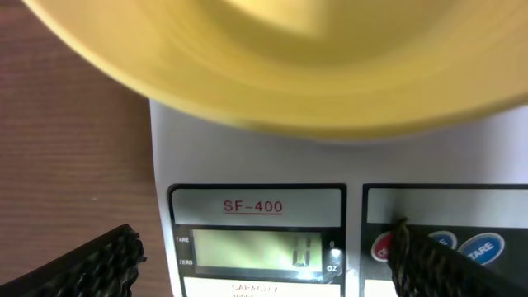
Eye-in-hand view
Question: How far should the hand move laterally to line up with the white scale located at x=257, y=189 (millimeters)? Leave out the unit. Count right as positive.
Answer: -2

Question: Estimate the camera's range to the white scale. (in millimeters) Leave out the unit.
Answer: 99

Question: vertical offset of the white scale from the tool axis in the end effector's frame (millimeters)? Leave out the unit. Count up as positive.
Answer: 15

